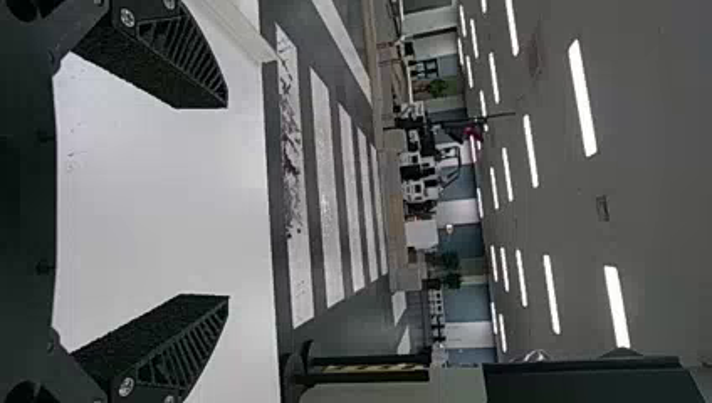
Tell me the depth offset from the surface at 494,366 to the surface at 553,245. Answer in a sentence.
=> From the camera, the surface at 553,245 is more distant than the surface at 494,366 by 4.15 m.
Roughly how far is the surface at 432,47 from the surface at 610,136 in the actual scene? Answer in a sentence.
=> The direct distance between the surface at 432,47 and the surface at 610,136 works out to 13.51 m.
distance from the surface at 109,170 to the surface at 494,366? Answer in a sentence.
=> Between the surface at 109,170 and the surface at 494,366, the distance is 1.54 m.
If you measured from the camera, would the surface at 491,204 or the surface at 405,160 be closer? Answer in a sentence.
=> Checking the surface at 491,204 against the surface at 405,160, the one with less depth is the surface at 405,160.
Can you tell me whether the surface at 610,136 or the surface at 109,170 is closer to the camera? Answer in a sentence.
=> Comparing how far the surface at 610,136 and the surface at 109,170 are from the camera, the nearer is the surface at 109,170.
What is the distance between the camera and the surface at 432,47? Answer in a sentence.
=> Relative to the camera, the surface at 432,47 sits at a depth of 15.56 m.
